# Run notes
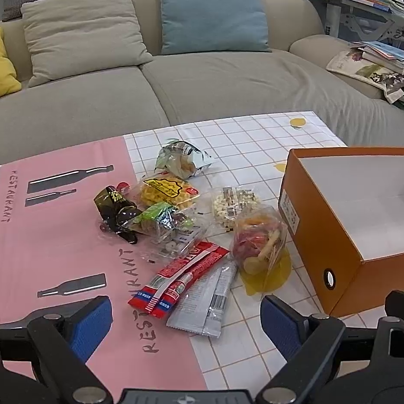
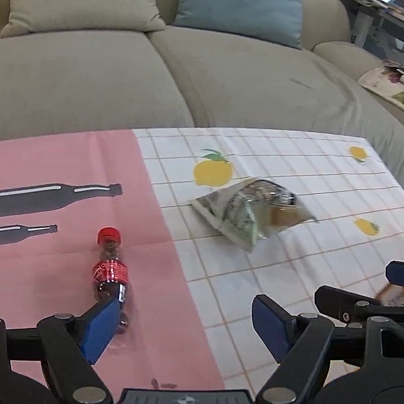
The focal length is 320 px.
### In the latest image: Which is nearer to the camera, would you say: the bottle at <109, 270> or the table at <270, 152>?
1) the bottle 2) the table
1

